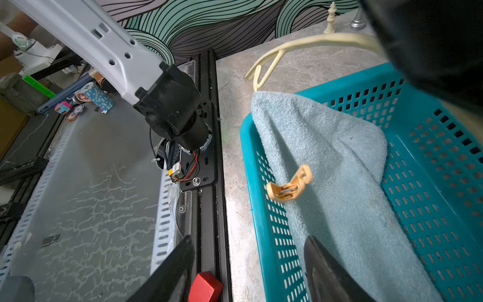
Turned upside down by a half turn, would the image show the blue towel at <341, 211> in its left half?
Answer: Yes
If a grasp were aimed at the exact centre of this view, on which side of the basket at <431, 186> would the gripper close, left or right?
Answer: Left
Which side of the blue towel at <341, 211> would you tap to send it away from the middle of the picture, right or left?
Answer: Left
